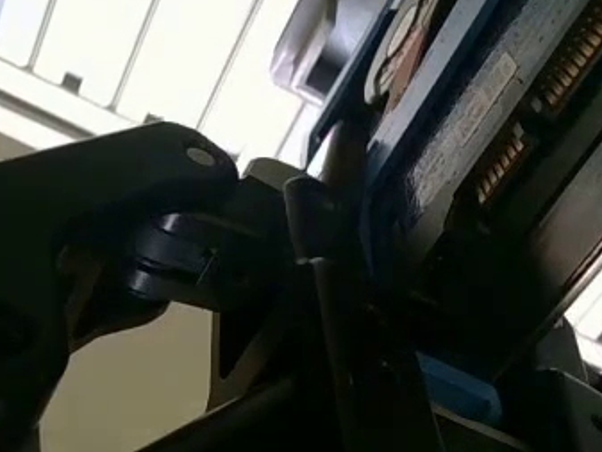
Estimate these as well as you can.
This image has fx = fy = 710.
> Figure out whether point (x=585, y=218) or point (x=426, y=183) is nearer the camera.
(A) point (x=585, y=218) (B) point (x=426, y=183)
(A)
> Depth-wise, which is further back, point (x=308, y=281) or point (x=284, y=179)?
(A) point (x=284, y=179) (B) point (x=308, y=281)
(A)
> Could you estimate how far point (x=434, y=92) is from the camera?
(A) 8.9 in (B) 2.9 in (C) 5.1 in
(C)
